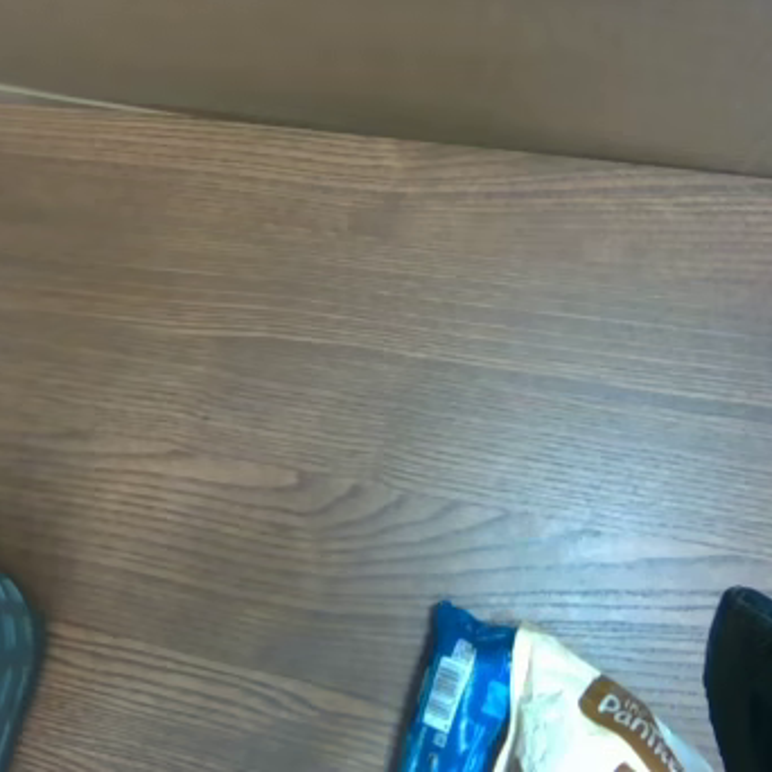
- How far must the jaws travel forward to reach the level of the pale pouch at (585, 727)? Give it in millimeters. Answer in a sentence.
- Only counting the approach direction, the pale pouch at (585, 727) is forward of the fingertip plane by 192 millimeters.
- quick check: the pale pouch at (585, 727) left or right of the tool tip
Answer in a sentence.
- To bring the tool in line with the pale pouch at (585, 727), nudge it right.
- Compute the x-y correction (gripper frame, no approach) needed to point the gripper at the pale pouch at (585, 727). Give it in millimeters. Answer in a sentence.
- Aligning the claw with the pale pouch at (585, 727) in the tool frame takes 144 millimeters right and 268 millimeters down.
